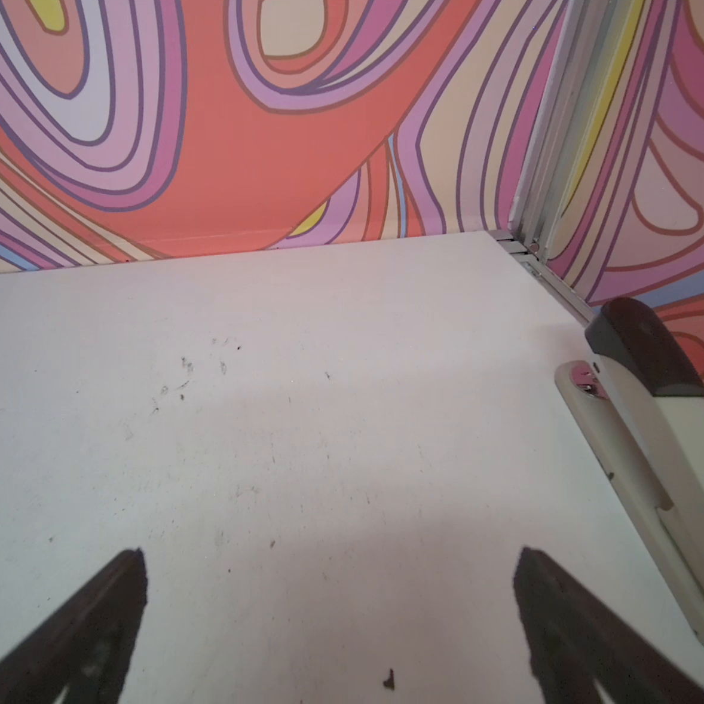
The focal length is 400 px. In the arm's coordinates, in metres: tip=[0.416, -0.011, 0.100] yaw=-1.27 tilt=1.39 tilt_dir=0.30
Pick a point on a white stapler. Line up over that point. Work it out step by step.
White stapler: pixel (686, 477)
Going straight down, the gripper lands at: (329, 700)
Error right in the image ≈ 0.152 m
Error up in the image ≈ 0.061 m
Image right, in the arm's axes = (cos(yaw), sin(yaw)) = (cos(-1.27), sin(-1.27)) = (0.296, -0.955)
Image up, in the arm's axes = (-sin(yaw), cos(yaw)) = (0.955, 0.296)
Move = error right × image right + error up × image up = 0.152 × (0.296, -0.955) + 0.061 × (0.955, 0.296) = (0.103, -0.127) m
Goal = tip + move = (0.416, -0.011) + (0.103, -0.127) = (0.519, -0.138) m
Length of the move = √(0.103² + (-0.127)²) = 0.164 m
Lined up to begin with (within 0.02 m)? 0.164 ≥ 0.02, so no
